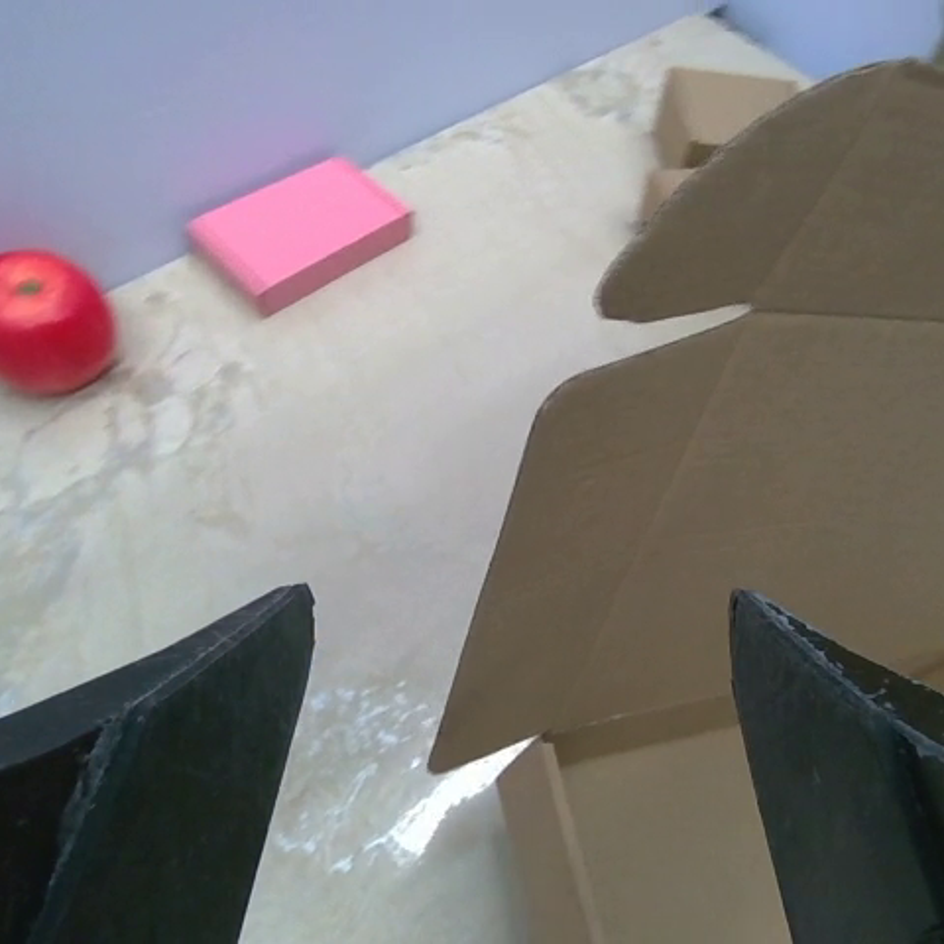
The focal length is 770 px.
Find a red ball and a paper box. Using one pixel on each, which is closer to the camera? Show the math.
Red ball: at (38, 319), depth ≈ 40.7 cm
Paper box: at (921, 451), depth ≈ 23.3 cm
Compare the depths: 23.3 < 40.7
Closer: paper box
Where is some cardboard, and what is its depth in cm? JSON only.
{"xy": [707, 107], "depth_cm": 61.7}
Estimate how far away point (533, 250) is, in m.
0.585
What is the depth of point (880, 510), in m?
0.248
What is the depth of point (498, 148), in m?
0.641
